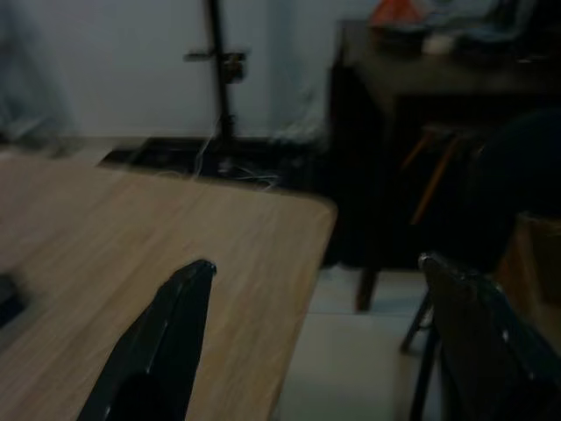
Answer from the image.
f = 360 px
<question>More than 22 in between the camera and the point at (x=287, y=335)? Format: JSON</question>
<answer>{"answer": false}</answer>
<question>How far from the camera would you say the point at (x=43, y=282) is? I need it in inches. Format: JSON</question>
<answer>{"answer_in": 13.2}</answer>
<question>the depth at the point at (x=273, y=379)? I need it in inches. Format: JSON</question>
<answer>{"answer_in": 9.9}</answer>
